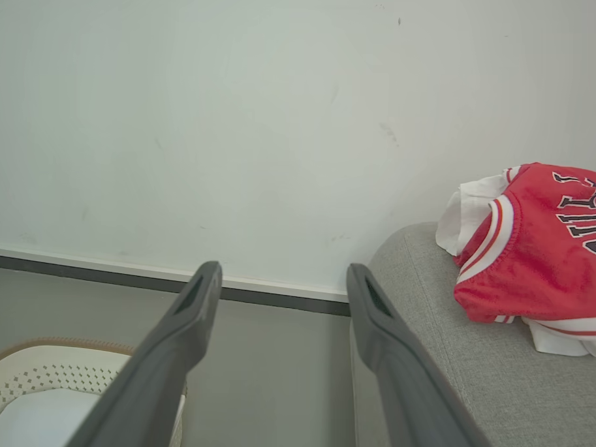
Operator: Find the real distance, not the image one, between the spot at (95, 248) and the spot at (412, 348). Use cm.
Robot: 85.9 cm.
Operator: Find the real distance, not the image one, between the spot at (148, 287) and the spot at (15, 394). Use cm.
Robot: 37.2 cm.
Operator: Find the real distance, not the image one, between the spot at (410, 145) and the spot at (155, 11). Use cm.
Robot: 47.8 cm.
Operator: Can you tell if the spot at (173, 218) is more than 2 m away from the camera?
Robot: No.
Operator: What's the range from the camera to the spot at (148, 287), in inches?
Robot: 31.1 in.
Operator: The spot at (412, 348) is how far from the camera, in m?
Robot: 0.074 m.
